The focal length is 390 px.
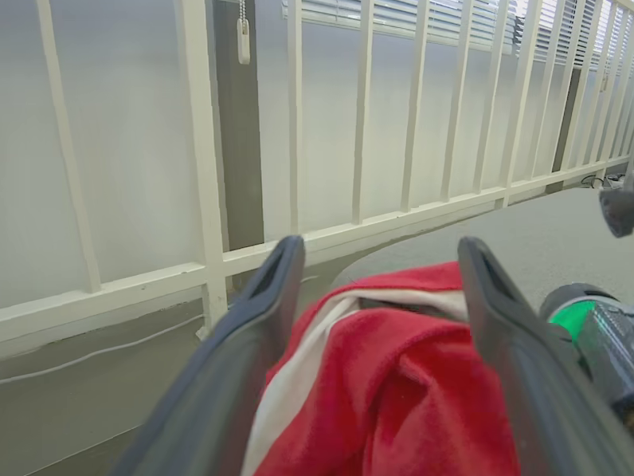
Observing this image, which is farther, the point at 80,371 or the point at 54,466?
the point at 80,371

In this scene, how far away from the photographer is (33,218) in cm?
83.0

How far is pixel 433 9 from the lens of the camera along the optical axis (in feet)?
3.554

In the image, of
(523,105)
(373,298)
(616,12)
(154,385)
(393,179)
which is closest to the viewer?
(373,298)

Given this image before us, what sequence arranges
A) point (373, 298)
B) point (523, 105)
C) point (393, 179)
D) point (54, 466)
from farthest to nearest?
point (523, 105)
point (393, 179)
point (54, 466)
point (373, 298)

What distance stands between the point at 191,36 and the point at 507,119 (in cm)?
130.9

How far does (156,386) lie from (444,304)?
75.1cm

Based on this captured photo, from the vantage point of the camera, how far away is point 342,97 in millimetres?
1123

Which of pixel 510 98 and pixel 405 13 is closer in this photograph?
pixel 405 13

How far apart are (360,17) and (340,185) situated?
486 millimetres

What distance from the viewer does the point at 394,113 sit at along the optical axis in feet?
3.897

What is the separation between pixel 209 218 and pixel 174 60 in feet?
1.226

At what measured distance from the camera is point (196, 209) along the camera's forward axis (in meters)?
0.768

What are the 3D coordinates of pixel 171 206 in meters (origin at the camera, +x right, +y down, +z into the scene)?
(-0.343, -0.077, 0.978)

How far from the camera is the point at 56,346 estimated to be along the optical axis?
868 mm

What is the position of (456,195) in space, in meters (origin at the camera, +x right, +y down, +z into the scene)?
(0.536, -0.163, 1.434)

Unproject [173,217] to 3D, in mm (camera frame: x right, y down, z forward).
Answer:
(-343, -51, 989)

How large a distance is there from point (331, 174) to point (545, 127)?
3.977 ft

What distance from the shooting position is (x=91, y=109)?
32.50 inches

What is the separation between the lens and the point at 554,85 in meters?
1.652

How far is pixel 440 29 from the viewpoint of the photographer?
1127 mm

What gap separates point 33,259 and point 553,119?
2.033 m

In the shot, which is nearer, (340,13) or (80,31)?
(80,31)
